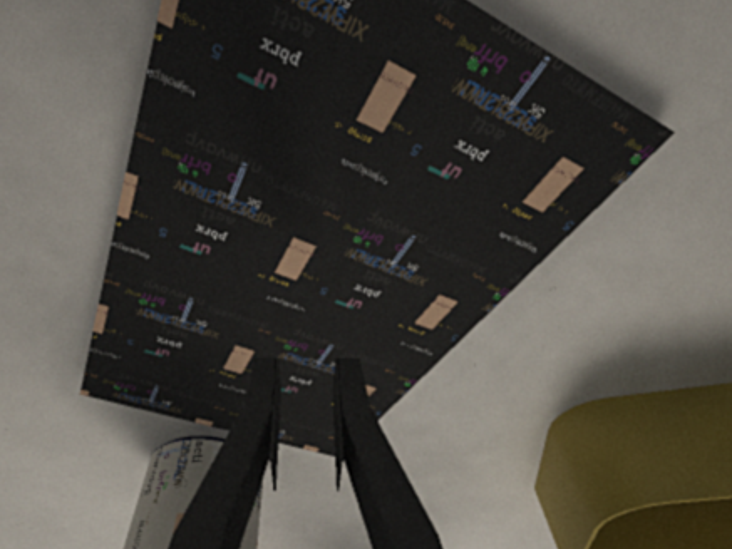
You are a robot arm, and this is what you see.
Along the camera's viewing axis, the book @ (332, 169) is 143 millimetres out.
The book @ (332, 169) and the bin @ (701, 462) sit about 226 millimetres from each other.
From the lens, the point at (526, 287) is about 198 millimetres away.
Along the camera's viewing axis, the bin @ (701, 462) is 225 millimetres out.
The point at (640, 544) is at a depth of 313 millimetres.
Along the optical axis, the point at (491, 531) is offset behind the point at (523, 173) by 221 millimetres.
